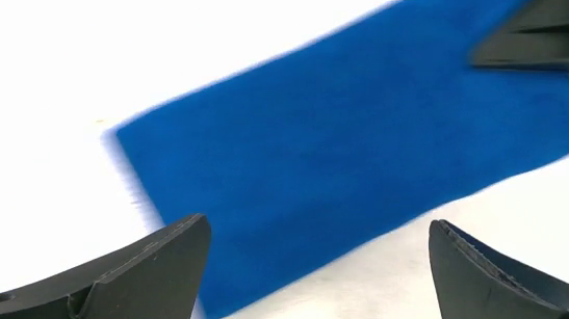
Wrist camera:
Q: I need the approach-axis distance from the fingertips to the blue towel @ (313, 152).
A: I'd say 12 cm.
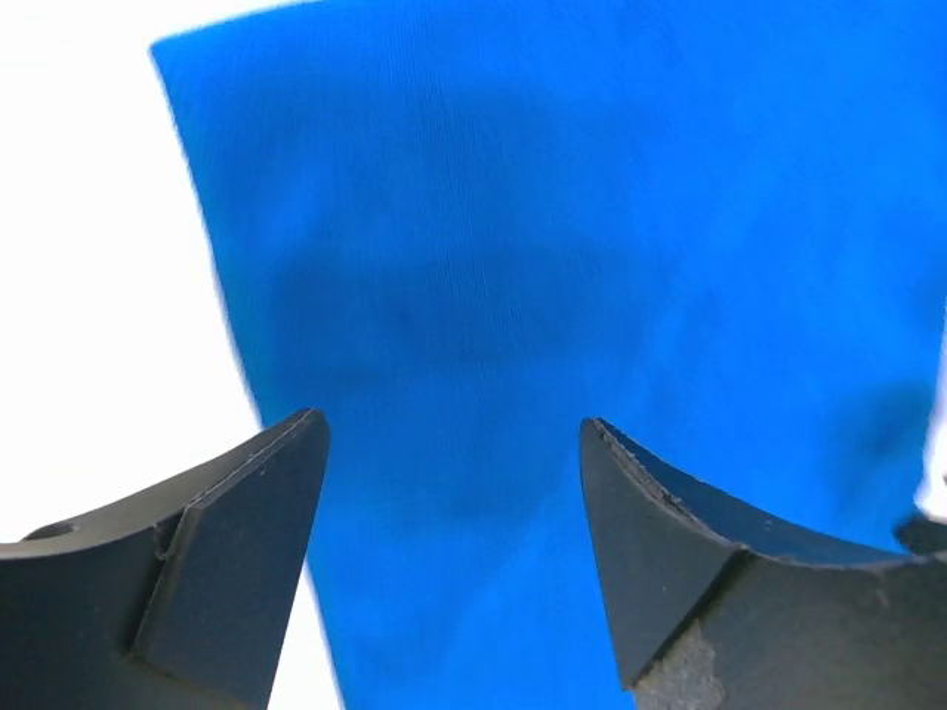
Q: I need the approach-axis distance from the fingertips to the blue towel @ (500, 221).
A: I'd say 8 cm.
